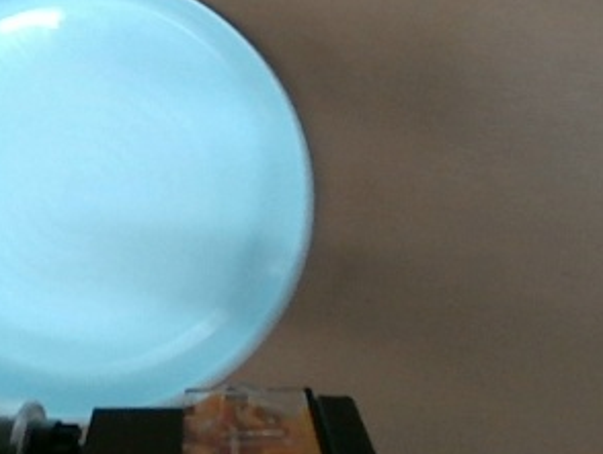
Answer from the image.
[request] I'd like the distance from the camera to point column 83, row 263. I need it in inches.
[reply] 12.8 in.
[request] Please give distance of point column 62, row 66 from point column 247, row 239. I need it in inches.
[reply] 4.1 in.
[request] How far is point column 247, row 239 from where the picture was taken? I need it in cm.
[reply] 33.3 cm.
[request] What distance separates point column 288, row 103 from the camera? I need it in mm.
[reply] 312 mm.
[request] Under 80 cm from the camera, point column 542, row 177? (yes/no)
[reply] Yes.
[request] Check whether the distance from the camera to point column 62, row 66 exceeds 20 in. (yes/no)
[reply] No.
